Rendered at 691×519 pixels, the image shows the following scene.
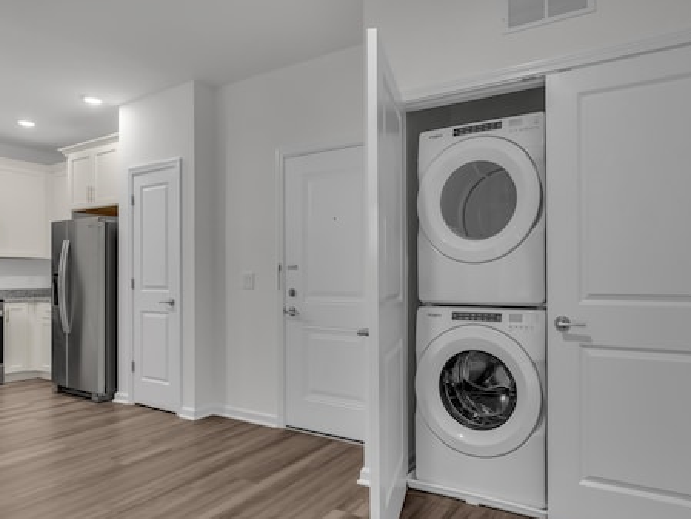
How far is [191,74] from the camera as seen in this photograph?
3.70 metres

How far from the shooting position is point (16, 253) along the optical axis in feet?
17.8

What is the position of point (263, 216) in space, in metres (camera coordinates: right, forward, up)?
(-0.59, 3.60, 0.32)

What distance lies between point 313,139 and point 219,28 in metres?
0.86

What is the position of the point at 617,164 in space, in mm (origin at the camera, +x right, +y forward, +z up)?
(1072, 1807, 375)

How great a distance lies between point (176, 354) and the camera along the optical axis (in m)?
3.84

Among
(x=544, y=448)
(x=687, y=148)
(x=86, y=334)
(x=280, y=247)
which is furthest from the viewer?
(x=86, y=334)

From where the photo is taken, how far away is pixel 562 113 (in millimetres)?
1927

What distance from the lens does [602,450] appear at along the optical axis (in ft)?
5.92

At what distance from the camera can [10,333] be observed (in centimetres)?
525

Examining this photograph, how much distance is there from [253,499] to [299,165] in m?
2.11

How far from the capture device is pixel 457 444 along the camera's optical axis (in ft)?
7.10

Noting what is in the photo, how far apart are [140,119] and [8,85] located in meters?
0.94

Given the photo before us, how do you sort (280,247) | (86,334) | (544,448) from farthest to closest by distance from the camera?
1. (86,334)
2. (280,247)
3. (544,448)

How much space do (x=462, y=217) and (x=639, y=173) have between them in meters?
0.79

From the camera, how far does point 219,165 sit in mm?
3900

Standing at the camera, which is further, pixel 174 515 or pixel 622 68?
pixel 174 515

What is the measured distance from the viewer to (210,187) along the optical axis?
3.87 m

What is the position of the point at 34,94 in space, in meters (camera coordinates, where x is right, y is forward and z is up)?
(-2.52, 4.14, 1.34)

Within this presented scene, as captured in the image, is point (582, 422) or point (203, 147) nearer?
point (582, 422)

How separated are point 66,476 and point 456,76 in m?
2.89

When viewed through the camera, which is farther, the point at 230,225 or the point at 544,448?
the point at 230,225

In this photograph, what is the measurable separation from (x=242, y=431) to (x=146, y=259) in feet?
5.54
